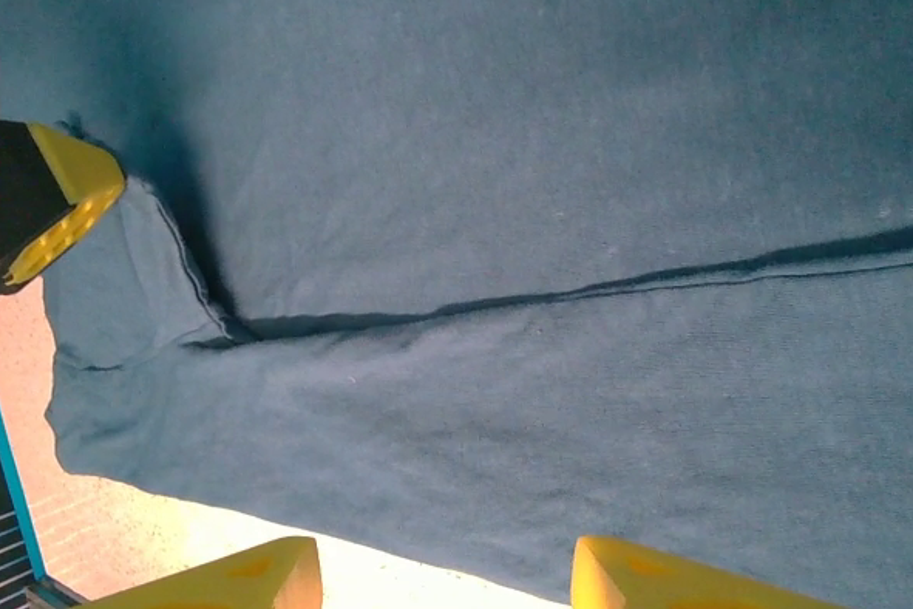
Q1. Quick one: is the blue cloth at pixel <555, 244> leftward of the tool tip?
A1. no

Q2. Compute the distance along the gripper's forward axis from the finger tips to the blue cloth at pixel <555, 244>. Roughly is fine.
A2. 0.12 m

